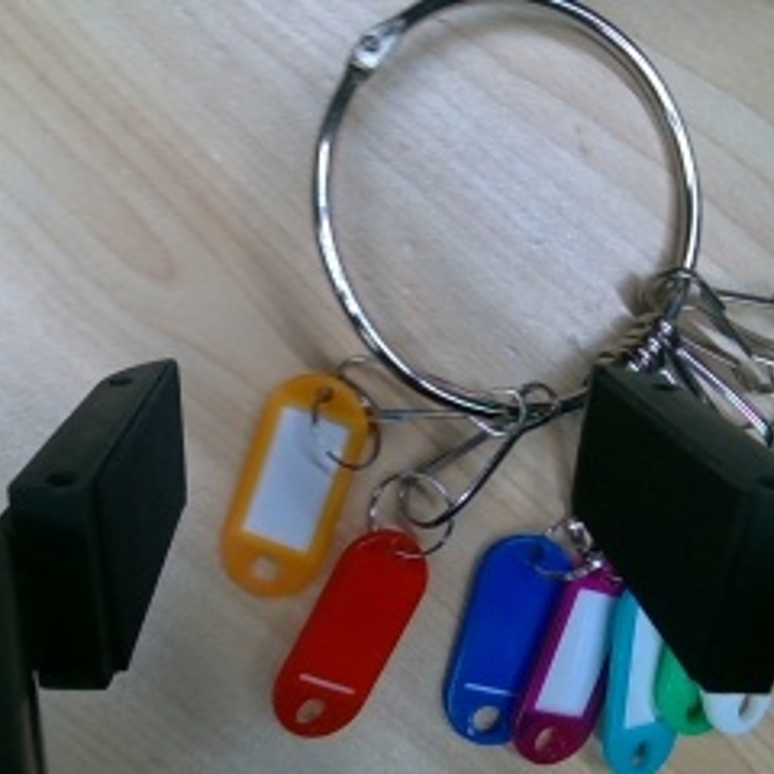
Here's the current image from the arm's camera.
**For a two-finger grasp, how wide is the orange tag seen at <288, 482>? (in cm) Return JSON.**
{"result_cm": 2.2}

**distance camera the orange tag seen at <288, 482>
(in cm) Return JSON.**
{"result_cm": 14.4}

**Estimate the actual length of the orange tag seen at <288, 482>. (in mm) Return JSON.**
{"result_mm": 48}

